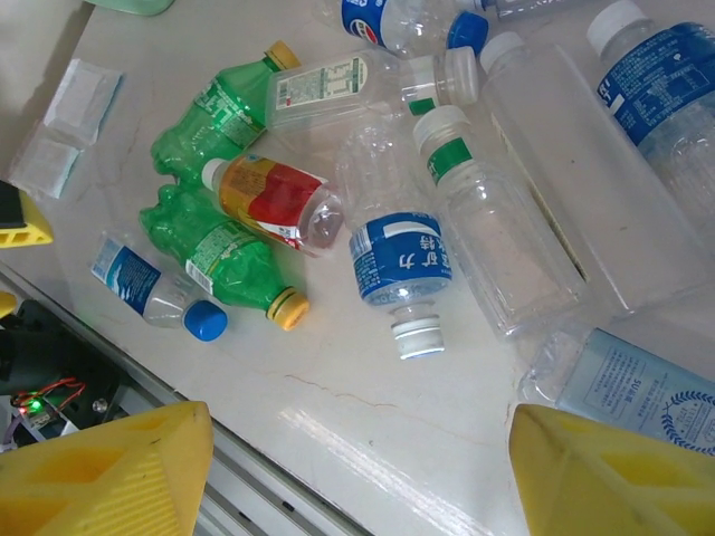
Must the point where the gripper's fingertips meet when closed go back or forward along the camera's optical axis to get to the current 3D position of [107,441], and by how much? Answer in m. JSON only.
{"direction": "back", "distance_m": 0.021}

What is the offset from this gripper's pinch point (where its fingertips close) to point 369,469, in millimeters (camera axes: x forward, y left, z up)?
(221, -9, -112)

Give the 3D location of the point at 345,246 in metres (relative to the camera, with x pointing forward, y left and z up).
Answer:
(0.361, 0.008, 0.018)

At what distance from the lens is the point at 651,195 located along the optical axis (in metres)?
0.23

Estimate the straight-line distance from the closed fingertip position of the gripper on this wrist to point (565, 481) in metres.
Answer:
0.04

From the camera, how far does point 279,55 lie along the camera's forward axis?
382mm

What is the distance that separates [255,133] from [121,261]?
6.49 inches

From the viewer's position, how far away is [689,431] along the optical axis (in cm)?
20.2

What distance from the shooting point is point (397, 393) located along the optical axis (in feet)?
1.04

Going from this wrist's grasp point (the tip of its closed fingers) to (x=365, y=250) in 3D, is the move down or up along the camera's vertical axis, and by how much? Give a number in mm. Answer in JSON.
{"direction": "up", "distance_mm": 45}

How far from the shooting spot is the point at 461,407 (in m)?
0.30

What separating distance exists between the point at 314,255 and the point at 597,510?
0.30 m

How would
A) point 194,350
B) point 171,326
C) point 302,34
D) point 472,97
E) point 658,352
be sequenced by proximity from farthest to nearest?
1. point 302,34
2. point 194,350
3. point 171,326
4. point 472,97
5. point 658,352

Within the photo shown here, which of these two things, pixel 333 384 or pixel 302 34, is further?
pixel 302 34

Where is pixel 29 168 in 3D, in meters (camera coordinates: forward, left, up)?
(0.561, 0.420, 0.129)

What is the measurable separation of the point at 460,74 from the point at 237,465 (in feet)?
1.14

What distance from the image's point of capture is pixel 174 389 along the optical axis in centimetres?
40.6

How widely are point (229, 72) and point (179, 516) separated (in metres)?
0.38

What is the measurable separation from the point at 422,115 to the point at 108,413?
395 mm

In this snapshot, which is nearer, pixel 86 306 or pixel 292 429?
pixel 292 429

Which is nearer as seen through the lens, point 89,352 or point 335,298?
point 335,298

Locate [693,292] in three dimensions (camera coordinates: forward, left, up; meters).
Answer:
(0.217, -0.169, -0.012)

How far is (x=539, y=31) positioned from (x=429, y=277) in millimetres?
213

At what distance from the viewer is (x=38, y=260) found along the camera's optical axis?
0.53 m

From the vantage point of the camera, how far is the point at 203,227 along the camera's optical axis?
35.1 cm

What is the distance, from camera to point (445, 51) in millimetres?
337

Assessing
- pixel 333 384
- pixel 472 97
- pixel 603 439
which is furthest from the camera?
pixel 333 384
